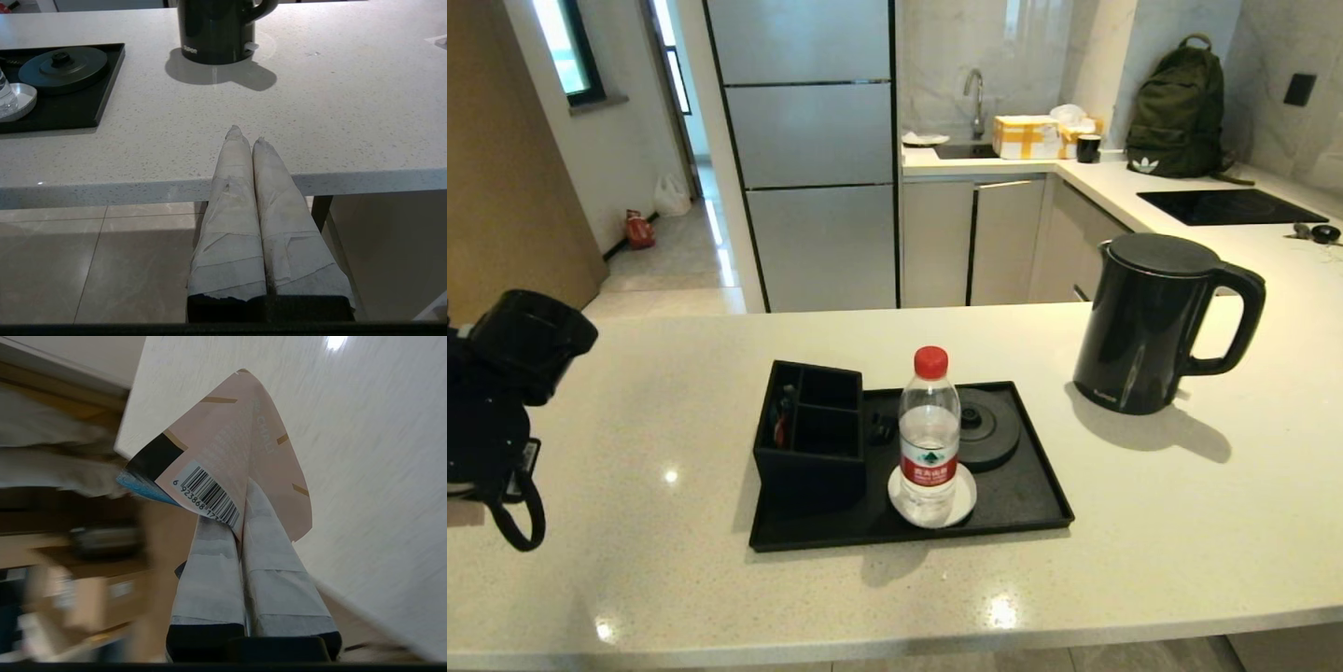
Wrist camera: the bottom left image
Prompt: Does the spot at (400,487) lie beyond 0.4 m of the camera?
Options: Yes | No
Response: No

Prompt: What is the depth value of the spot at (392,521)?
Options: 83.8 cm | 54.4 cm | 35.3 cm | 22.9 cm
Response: 22.9 cm

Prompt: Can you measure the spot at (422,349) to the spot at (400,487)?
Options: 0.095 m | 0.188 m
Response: 0.095 m

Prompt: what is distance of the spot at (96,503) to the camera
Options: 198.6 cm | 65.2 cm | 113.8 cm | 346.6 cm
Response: 198.6 cm

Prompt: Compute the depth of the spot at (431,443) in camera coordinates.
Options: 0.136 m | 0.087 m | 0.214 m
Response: 0.214 m

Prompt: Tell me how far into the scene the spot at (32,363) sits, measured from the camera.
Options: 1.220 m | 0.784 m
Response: 1.220 m

